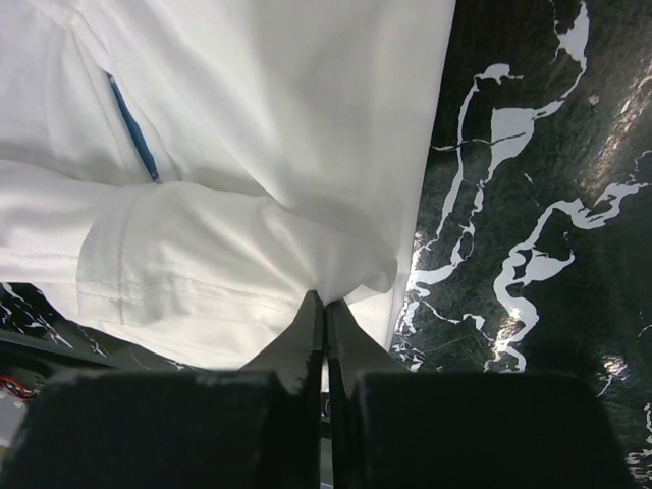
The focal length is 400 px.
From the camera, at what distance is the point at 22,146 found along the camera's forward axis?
0.566ft

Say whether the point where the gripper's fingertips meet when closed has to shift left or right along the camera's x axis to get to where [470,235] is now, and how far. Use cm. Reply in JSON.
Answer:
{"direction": "right", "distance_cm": 5.7}

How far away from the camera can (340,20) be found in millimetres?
111

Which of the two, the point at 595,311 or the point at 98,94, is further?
the point at 595,311

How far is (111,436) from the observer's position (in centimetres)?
3.1

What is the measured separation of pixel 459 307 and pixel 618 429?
0.133 m

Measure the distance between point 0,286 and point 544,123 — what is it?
1.198ft

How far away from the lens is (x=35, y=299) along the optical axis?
11.66 inches

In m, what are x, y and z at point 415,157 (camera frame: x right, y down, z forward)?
(0.029, -0.031, 0.135)

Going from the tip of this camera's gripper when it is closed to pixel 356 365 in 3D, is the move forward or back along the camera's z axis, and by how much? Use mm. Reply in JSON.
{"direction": "back", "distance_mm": 68}

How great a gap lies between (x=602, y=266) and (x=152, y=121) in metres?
0.177

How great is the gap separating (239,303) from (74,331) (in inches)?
9.36

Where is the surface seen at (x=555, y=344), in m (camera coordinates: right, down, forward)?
(0.107, 0.046, 0.188)

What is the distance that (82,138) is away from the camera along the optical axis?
0.161 meters

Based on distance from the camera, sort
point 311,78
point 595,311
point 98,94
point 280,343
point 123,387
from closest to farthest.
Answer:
1. point 123,387
2. point 280,343
3. point 311,78
4. point 98,94
5. point 595,311

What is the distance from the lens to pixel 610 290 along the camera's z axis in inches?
6.20

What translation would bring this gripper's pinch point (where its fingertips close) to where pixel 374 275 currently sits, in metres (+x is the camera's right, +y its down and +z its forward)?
(0.018, -0.009, 0.001)

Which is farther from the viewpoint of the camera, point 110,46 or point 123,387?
point 110,46

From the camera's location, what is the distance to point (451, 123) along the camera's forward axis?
0.127 meters

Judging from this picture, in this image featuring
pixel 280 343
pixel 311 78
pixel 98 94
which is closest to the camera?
pixel 280 343

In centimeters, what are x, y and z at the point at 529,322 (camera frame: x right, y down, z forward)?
(9.1, 3.4, 18.2)

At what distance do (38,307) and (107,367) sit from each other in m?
0.086

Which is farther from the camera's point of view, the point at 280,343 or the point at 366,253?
the point at 366,253

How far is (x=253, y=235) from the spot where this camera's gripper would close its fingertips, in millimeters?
36

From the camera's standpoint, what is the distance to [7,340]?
1.219 feet

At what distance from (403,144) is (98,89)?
0.113 meters

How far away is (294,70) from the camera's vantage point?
0.396ft
